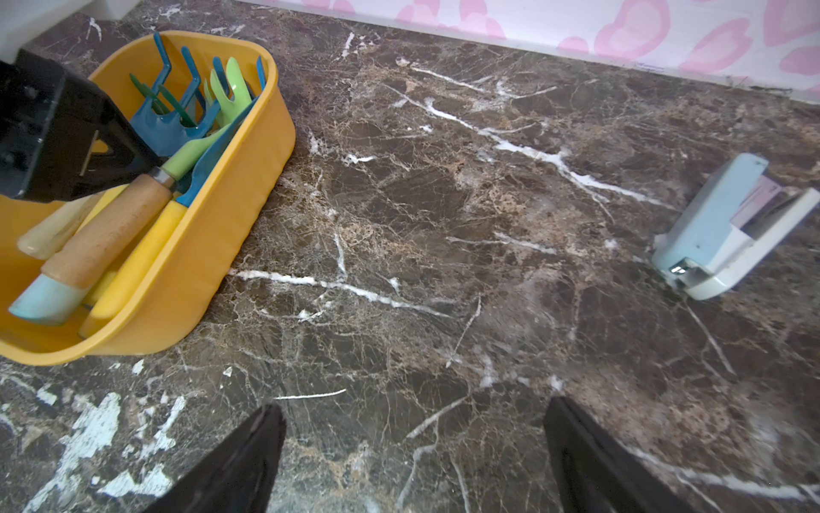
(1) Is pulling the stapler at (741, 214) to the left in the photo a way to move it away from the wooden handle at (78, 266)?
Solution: no
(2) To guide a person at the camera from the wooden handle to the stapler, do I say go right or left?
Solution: right
